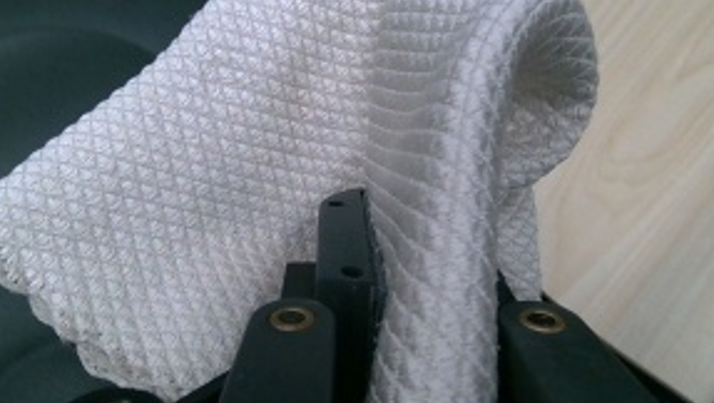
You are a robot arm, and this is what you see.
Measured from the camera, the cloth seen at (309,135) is 6.1 inches away.
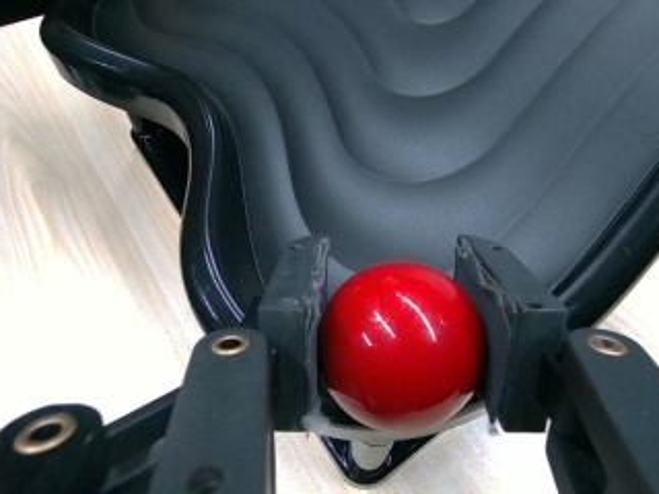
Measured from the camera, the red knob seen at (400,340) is 3.2 inches away.
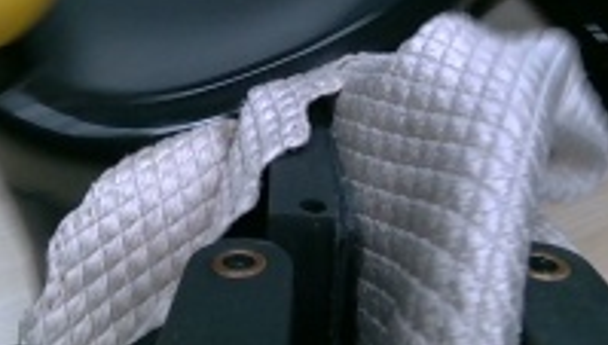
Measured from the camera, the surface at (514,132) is 3.2 inches away.
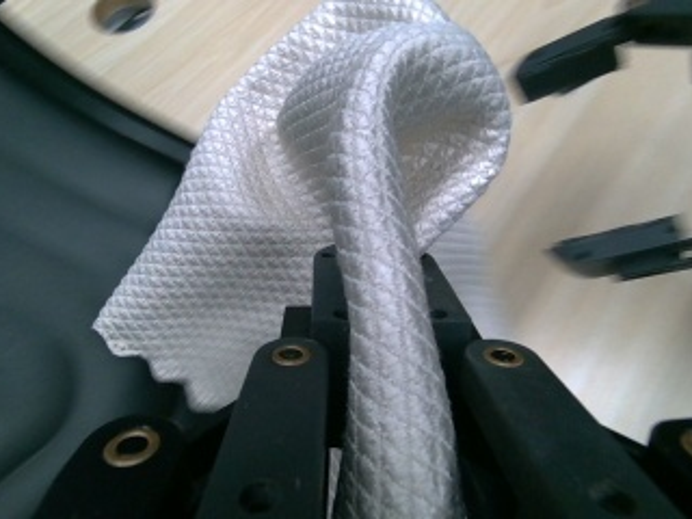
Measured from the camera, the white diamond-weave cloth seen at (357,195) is 3.4 inches away.
